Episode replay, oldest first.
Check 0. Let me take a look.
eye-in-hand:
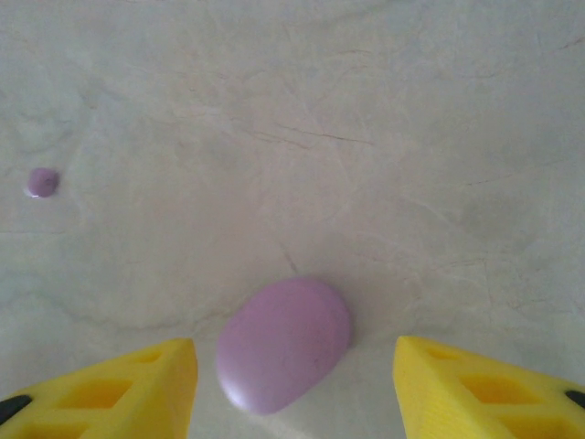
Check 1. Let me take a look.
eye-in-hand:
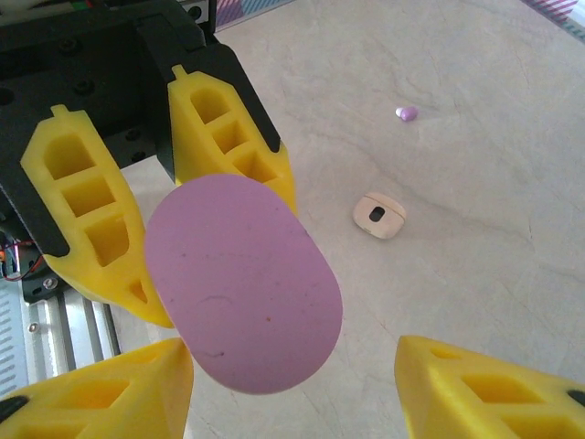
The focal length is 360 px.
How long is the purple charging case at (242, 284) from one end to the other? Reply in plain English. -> Judging from the image, the purple charging case at (242, 284) is about 6 centimetres long.
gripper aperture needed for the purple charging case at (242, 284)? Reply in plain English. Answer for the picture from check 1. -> From the image, the width of the purple charging case at (242, 284) is estimated at 4 centimetres.
